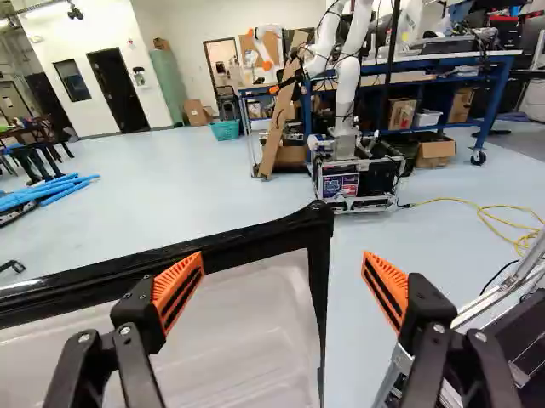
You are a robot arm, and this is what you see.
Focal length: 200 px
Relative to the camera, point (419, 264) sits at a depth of 113 cm.
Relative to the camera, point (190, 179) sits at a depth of 251 cm.
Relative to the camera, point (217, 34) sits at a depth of 543 cm.
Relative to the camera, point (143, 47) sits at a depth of 478 cm.
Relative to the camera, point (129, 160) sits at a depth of 348 cm.
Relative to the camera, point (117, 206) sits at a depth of 206 cm.
